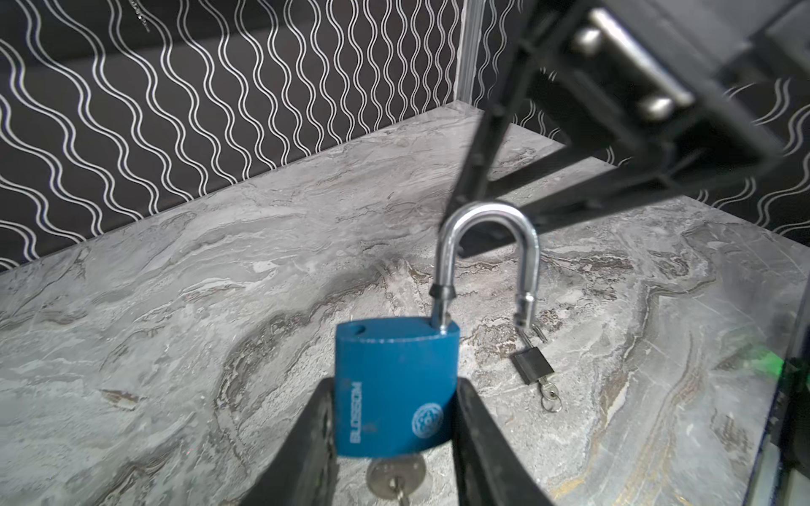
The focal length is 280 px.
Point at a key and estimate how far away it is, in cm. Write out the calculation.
Pixel: (396, 480)
Endpoints: (365, 480), (424, 480)
Span in the image = 424 - 365 = 59 px
True span ~ 1.8 cm
Distance = focal length * true span / span in the image = 280 * 1.8 / 59 = 8.5 cm
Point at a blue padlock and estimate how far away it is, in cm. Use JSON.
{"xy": [394, 394], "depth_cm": 7.9}
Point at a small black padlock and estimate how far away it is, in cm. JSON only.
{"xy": [532, 366], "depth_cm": 29.7}
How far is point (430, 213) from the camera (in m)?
0.479
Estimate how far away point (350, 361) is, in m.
0.078
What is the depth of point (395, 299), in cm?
36.6
